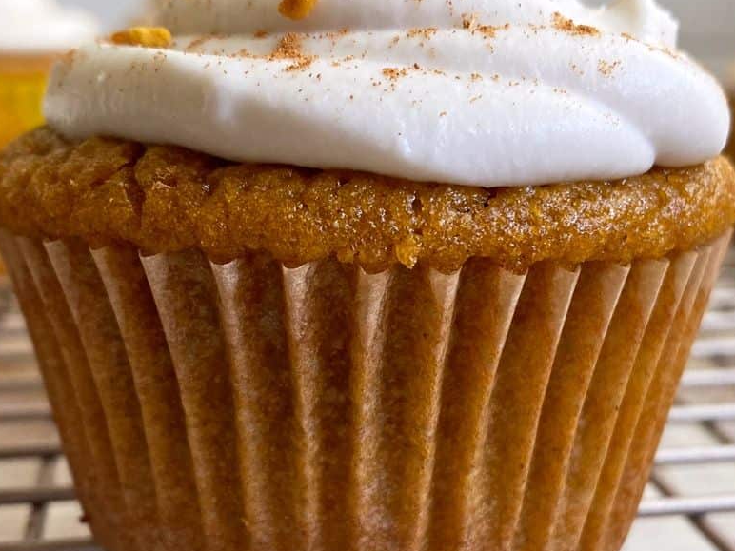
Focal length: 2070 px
Compute the norm of the vector from point 191,353 to the white frosting swirl at 404,69. -> Point 191,353 and the white frosting swirl at 404,69 sit about 3 cm from each other.
From where this photo was taken, how far away is the tan paper liner at 355,423? -> The distance from the camera to the tan paper liner at 355,423 is 19 cm.
Along the viewing direction, how far away is the white frosting swirl at 404,69? -> Measured from the camera, the white frosting swirl at 404,69 is 19 cm away.
What distance separates the pumpkin cupcake at 370,265 from the camera? -> From the viewpoint of this photo, the pumpkin cupcake at 370,265 is 18 cm away.
